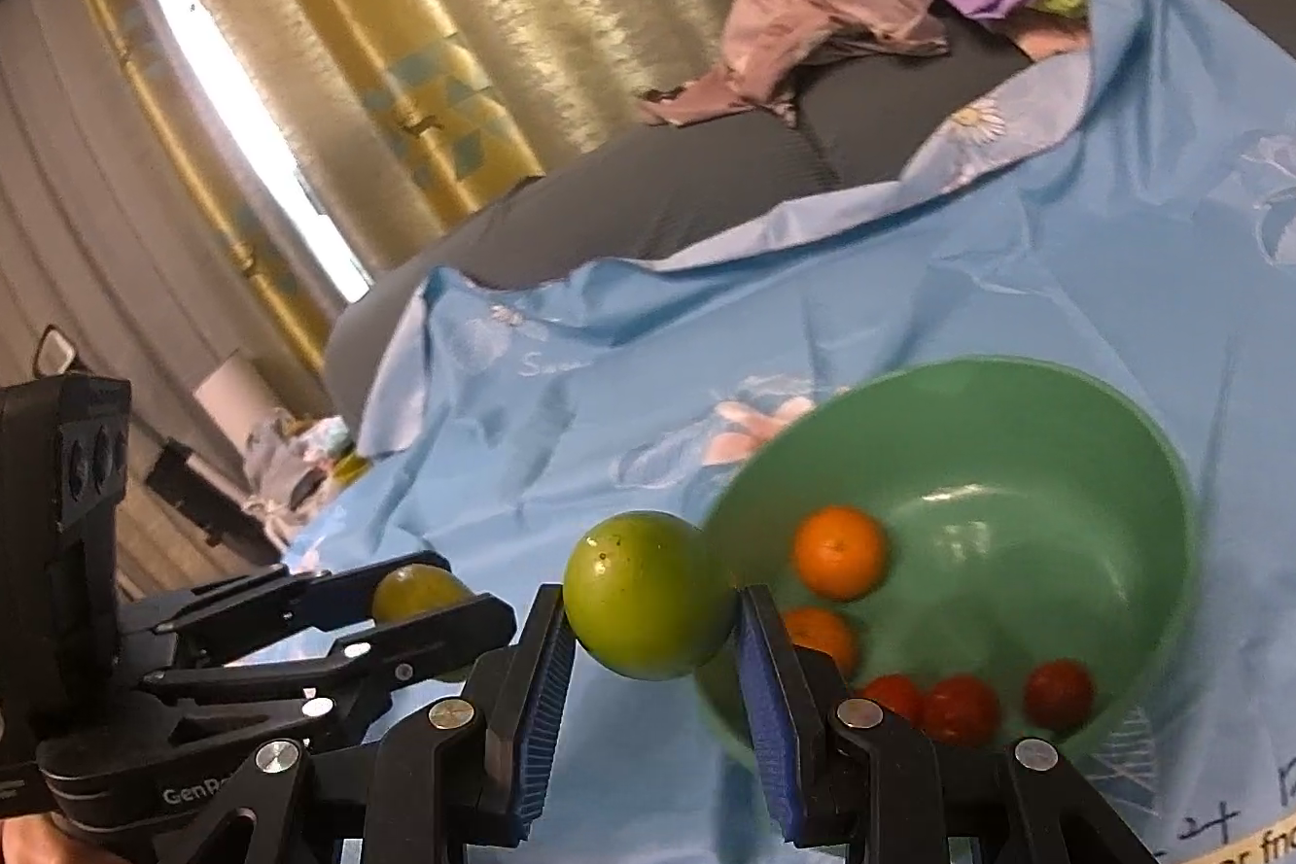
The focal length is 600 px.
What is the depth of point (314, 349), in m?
1.23
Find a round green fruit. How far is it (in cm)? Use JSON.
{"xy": [645, 592], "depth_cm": 10.3}
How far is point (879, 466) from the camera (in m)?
0.29
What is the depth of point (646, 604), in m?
0.10
